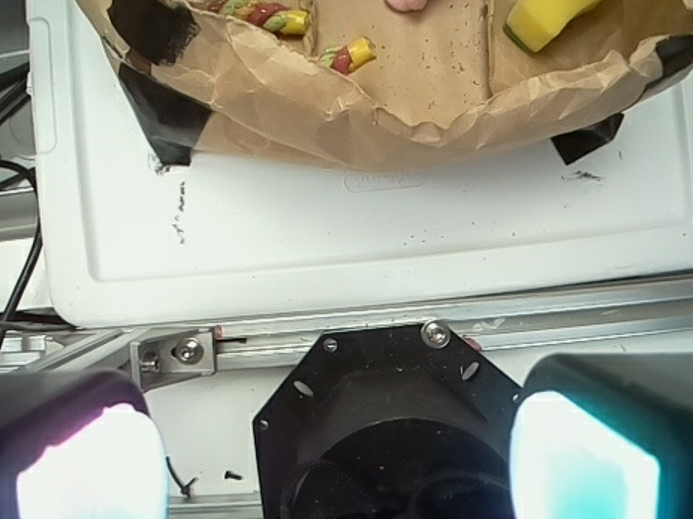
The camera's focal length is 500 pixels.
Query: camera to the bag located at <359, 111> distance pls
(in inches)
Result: 6.2 inches
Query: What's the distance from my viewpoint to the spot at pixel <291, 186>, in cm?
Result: 30.2 centimetres
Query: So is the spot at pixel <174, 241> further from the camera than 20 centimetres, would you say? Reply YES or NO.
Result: YES
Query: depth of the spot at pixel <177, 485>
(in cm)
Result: 32.3 centimetres
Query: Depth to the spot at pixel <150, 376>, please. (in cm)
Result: 29.8 centimetres
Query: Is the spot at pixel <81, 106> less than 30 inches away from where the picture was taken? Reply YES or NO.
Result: YES
